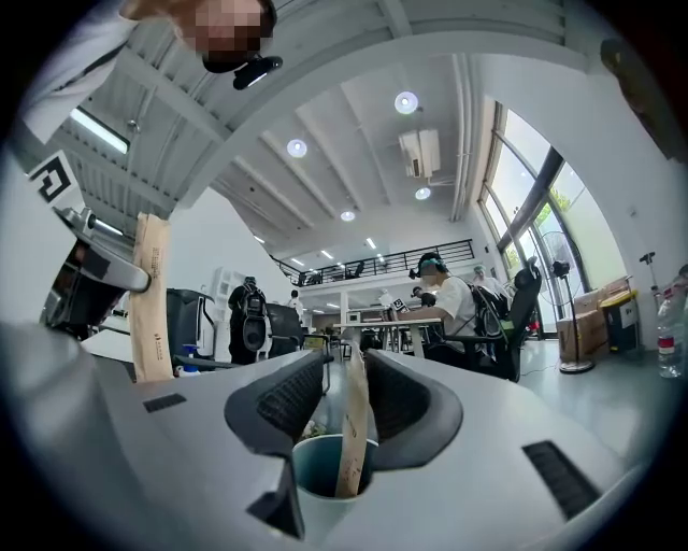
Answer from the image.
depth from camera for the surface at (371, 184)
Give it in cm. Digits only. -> 538.0
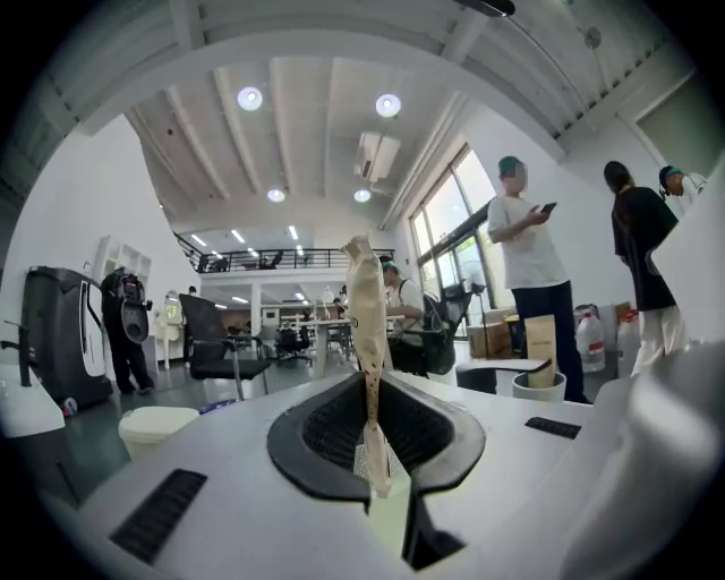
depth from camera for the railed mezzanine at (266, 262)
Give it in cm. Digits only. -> 530.1
